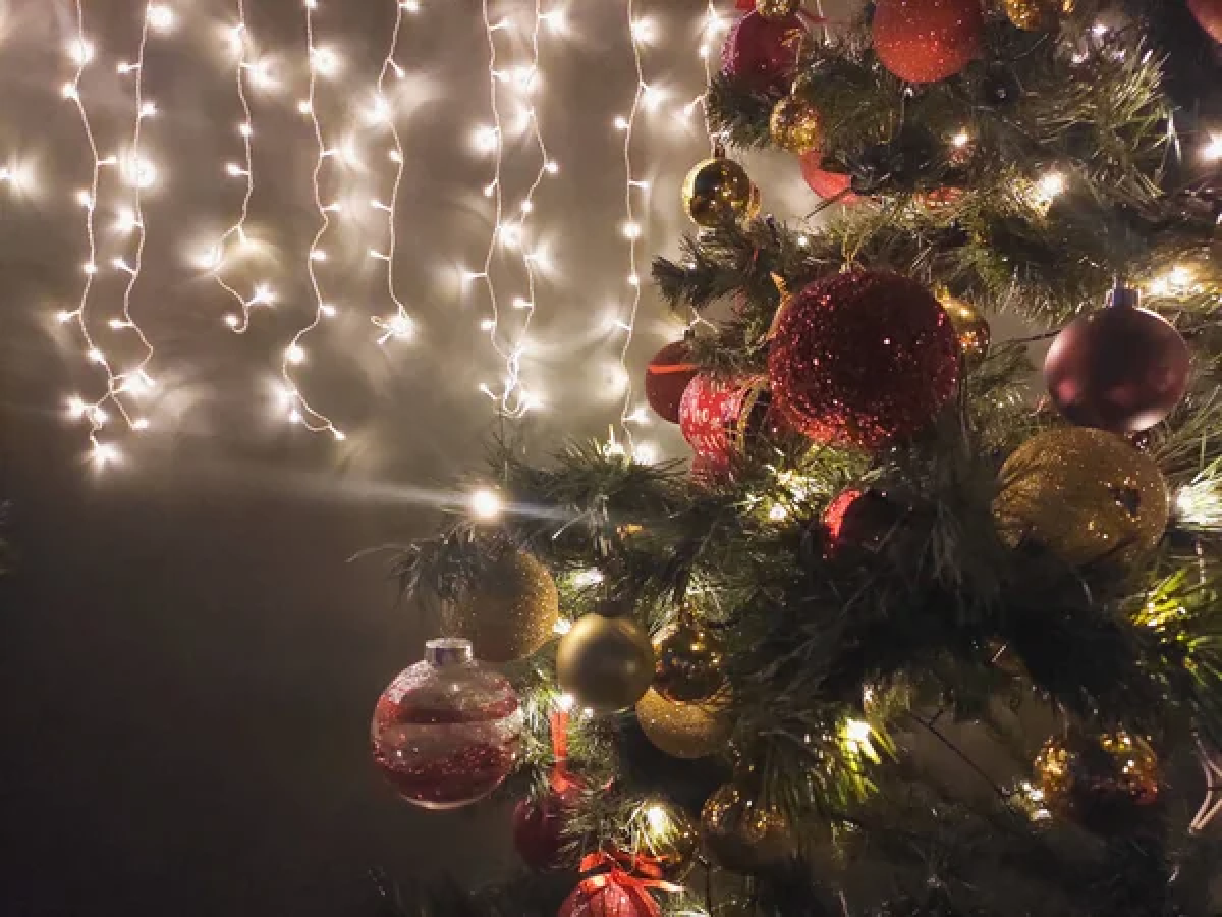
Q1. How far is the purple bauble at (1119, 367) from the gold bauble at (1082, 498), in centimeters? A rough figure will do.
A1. 8 centimeters

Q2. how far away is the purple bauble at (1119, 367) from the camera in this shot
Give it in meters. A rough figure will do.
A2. 0.62 meters

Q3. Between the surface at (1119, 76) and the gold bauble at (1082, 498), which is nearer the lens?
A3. the gold bauble at (1082, 498)

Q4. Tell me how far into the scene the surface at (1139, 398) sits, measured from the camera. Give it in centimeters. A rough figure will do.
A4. 62 centimeters

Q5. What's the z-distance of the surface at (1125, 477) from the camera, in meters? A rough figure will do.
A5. 0.58 meters

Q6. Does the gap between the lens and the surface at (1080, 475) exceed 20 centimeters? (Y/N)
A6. Y

